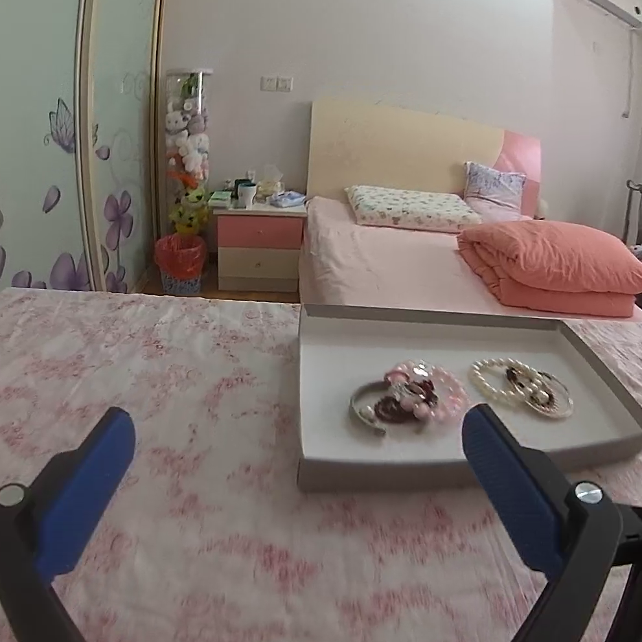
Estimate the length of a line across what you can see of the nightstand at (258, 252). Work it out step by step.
Physical span ≈ 46.2 cm
Opposite edges: (257, 290), (260, 204)
Span in the image = √((260 − 257)² + (290 − 204)²) = 86 px
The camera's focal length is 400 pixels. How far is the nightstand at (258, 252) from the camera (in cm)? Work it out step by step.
Distance = focal length × physical span / span in the image = 400 × 46.2 / 86 = 214.9 cm
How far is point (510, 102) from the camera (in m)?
2.03
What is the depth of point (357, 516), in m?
0.23
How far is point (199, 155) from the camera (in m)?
1.96
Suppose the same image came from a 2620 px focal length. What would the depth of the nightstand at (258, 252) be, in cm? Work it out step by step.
Distance = focal length × physical span / span in the image = 2620 × 46.2 / 86 = 1407.5 cm
